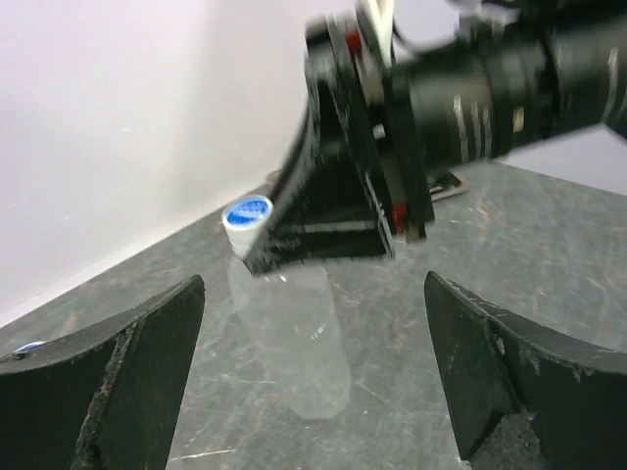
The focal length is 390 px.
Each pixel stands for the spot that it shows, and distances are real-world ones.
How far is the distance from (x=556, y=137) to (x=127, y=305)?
0.586 meters

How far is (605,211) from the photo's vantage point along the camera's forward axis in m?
0.616

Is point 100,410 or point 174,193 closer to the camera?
point 100,410

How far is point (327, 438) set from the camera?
1.267 feet

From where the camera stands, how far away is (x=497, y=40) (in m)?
0.153

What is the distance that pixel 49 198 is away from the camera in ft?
1.893

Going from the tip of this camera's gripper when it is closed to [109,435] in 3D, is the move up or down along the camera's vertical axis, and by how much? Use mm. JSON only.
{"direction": "down", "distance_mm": 25}

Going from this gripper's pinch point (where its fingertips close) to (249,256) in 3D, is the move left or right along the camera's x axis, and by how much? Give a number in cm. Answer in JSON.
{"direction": "left", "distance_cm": 3.7}

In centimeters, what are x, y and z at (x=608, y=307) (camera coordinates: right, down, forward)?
(35.9, 8.9, 47.0)

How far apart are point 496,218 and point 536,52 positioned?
20.95 inches

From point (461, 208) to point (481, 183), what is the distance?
0.096 metres

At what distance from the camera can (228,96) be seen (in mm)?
725

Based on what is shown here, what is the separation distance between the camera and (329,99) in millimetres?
144

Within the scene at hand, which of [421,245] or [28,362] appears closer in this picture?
[28,362]

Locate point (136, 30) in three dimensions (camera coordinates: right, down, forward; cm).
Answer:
(-27.8, -31.3, 57.9)

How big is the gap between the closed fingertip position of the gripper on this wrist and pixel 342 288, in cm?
40.7

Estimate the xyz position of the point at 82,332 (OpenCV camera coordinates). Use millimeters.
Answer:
(-58, 24, 93)

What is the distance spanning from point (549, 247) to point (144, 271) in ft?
2.086

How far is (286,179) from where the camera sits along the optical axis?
210 mm

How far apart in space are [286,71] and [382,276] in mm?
492

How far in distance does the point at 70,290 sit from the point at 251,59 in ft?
1.703

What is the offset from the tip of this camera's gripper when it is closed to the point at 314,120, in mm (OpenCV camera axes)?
(0, -64, 2)

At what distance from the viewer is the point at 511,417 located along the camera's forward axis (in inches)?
3.40

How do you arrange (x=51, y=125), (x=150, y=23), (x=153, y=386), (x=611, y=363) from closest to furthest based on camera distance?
(x=611, y=363) < (x=153, y=386) < (x=51, y=125) < (x=150, y=23)

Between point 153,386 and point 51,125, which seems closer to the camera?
point 153,386

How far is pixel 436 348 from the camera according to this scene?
0.472ft

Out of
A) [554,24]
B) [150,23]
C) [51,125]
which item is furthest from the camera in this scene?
[150,23]
